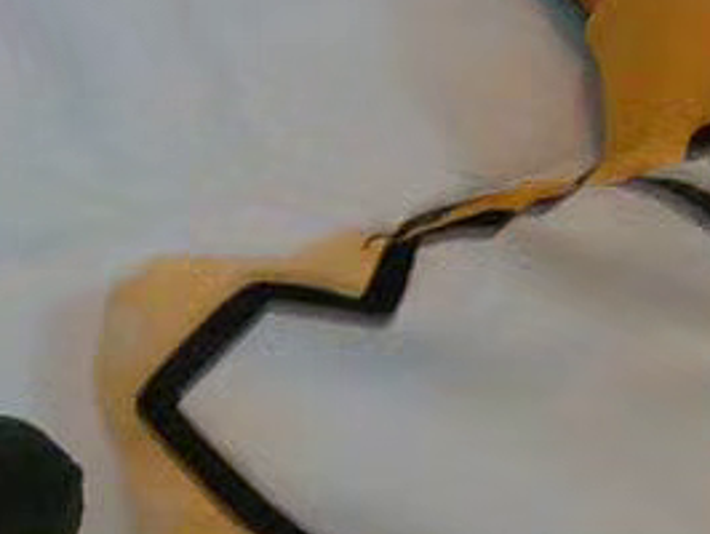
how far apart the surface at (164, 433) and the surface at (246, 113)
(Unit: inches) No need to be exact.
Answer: about 3 in
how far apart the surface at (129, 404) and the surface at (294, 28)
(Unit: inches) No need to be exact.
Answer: about 4 in
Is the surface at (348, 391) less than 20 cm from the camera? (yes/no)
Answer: yes
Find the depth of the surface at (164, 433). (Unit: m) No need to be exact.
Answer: about 0.15 m
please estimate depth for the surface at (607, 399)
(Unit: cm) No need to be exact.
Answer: about 15 cm
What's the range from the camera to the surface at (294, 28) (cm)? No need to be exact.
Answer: about 23 cm
